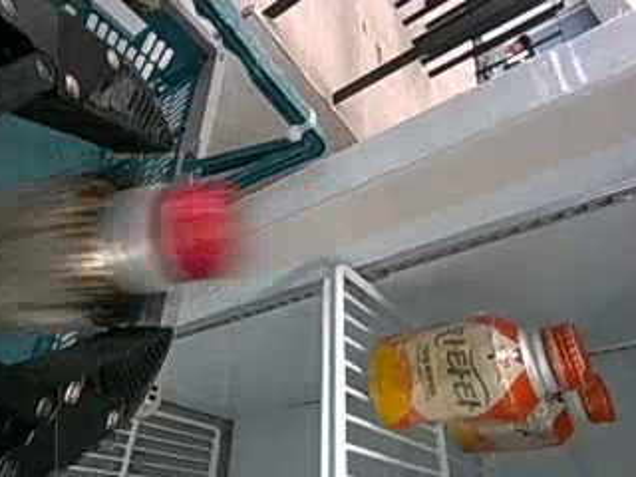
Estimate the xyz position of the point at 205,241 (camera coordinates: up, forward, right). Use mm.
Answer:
(-1, 145, -38)

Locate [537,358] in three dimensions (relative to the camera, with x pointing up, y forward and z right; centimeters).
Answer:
(-6.9, 24.7, 12.6)

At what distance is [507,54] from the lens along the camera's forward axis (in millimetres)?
4362

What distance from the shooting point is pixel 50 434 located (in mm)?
104

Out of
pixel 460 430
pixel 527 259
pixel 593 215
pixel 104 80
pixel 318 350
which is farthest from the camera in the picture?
pixel 318 350

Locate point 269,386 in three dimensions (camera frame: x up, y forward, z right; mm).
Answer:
(-204, 595, -67)

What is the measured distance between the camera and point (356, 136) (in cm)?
117.0

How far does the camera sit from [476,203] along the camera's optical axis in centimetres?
27.6

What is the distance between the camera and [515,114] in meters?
0.225

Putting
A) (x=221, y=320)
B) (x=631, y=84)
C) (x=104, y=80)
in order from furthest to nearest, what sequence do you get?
(x=221, y=320) > (x=631, y=84) > (x=104, y=80)

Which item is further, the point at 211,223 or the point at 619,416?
the point at 619,416

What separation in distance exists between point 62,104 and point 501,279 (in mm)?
321

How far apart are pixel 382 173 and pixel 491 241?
0.101 meters

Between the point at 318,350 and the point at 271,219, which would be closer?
the point at 271,219

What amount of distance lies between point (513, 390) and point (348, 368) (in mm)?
106

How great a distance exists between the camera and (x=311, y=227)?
0.988ft

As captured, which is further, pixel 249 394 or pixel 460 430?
pixel 249 394

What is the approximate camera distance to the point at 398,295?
0.369 metres

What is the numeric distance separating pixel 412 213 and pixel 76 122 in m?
0.206

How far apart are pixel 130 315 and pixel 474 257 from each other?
24.8cm

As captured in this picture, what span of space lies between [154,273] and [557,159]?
22.3cm

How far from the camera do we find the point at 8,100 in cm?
10.5

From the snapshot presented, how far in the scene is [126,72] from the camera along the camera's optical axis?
0.152 m
